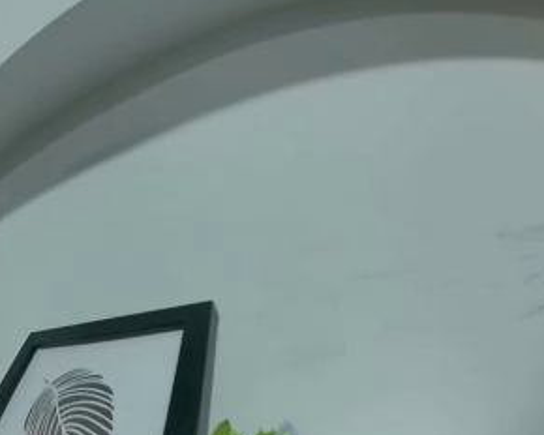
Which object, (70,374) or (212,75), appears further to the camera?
(212,75)

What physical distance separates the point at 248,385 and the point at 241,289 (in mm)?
141

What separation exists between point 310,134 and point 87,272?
0.418 metres

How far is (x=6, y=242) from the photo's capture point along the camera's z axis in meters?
0.430

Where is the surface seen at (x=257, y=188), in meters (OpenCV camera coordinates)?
(-0.019, -0.041, 0.424)

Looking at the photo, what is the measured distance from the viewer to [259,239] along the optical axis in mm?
409

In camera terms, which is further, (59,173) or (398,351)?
(59,173)

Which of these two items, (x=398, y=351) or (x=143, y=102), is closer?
(x=398, y=351)

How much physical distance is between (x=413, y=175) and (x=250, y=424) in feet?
1.397

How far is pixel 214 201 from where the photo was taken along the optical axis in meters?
0.423

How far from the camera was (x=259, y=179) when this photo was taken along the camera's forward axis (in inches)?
16.83

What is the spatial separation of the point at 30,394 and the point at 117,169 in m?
0.414

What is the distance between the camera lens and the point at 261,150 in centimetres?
43.6

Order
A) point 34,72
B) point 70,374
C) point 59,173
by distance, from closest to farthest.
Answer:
point 70,374 → point 34,72 → point 59,173

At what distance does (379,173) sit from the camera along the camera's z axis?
1.392 feet

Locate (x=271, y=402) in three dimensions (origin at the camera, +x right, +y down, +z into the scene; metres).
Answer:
(0.014, 0.258, 0.358)

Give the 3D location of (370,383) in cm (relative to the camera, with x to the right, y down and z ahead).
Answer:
(15.1, 21.6, 36.3)

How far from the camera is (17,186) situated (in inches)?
17.91

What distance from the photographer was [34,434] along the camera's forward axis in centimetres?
7.9

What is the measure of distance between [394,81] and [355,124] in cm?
10.4

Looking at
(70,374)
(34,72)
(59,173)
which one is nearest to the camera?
(70,374)

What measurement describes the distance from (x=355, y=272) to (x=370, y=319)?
6.6cm

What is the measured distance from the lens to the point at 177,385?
107mm
